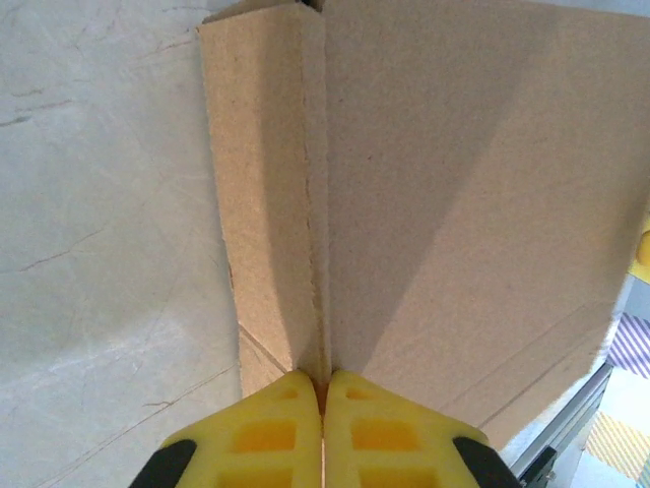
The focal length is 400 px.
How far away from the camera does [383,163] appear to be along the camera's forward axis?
94mm

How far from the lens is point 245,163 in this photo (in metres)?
0.087

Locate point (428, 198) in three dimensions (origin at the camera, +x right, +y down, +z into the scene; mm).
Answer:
(30, -13, 109)

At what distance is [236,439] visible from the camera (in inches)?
2.63

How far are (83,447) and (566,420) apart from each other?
577 mm

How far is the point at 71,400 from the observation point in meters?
0.094

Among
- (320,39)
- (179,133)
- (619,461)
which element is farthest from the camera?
(619,461)

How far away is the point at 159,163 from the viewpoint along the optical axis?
91mm

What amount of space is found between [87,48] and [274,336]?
7.3cm

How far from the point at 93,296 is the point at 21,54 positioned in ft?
0.163

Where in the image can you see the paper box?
[457,202]

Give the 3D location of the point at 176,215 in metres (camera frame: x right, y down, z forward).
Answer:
(-0.035, -0.007, 0.097)

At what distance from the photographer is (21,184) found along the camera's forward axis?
7.5cm

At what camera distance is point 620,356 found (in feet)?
1.960

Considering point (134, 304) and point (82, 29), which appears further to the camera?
point (134, 304)

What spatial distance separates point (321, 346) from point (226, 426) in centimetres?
2.7

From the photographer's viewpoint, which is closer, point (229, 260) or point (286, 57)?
point (286, 57)

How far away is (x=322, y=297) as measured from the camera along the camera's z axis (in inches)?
3.29
